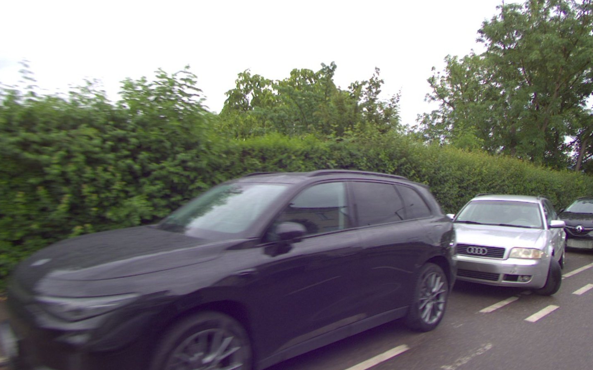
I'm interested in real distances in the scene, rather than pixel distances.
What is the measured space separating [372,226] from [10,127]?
15.4 ft

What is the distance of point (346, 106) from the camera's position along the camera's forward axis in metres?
12.0

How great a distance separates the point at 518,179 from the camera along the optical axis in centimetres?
1535

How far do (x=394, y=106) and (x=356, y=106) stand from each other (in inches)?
53.9

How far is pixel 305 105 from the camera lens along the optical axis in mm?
13393

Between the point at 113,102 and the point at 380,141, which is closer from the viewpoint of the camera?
the point at 113,102

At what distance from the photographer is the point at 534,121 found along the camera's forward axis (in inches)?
1071

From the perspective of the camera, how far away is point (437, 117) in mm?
40084

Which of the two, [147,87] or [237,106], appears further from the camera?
[237,106]

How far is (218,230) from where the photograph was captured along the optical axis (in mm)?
3181

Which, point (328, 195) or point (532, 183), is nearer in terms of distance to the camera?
point (328, 195)

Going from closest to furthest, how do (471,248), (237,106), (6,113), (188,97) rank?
(6,113) → (471,248) → (188,97) → (237,106)

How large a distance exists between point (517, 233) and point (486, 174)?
781 centimetres

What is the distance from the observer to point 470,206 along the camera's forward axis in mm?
7635

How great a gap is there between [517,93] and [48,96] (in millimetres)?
21660

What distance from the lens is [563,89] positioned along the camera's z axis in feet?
84.4

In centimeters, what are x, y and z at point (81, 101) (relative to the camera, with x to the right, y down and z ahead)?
(-306, -114, 589)

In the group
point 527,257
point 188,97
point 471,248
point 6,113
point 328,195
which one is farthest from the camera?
point 188,97

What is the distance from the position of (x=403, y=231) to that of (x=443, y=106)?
38974 millimetres

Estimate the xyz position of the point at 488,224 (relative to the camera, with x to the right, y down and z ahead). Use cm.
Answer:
(312, 62, 658)

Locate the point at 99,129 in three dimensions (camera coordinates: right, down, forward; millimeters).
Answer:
(-2789, -757, 5850)

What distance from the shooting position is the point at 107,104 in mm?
6013

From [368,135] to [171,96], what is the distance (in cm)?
652
